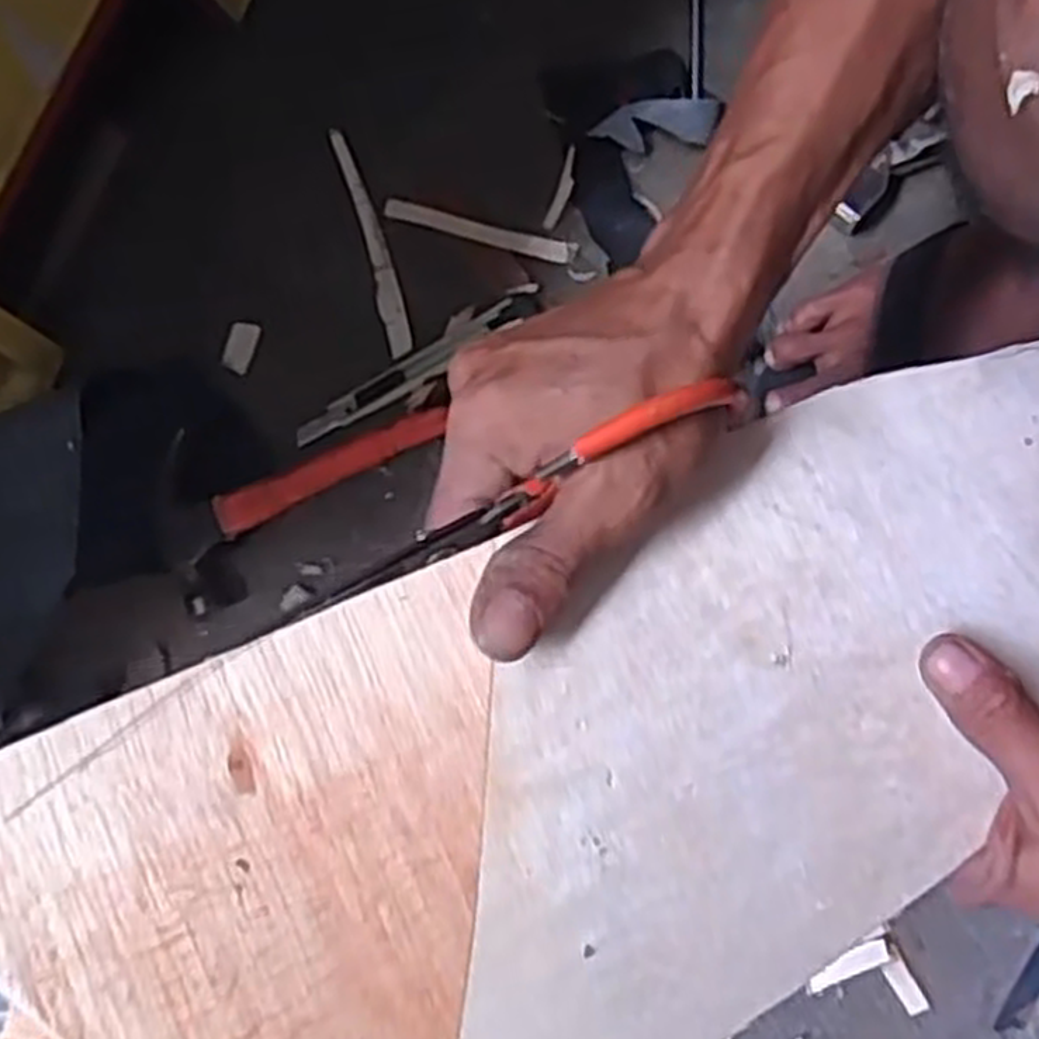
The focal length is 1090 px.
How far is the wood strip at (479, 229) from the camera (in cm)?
63.9
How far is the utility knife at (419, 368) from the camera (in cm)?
61.8
